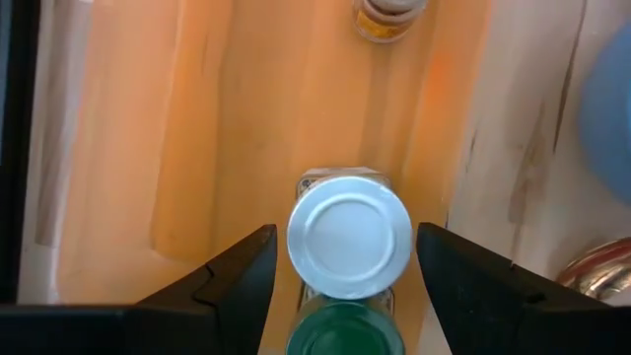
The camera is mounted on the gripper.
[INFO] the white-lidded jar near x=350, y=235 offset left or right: 0.1 cm to the right.
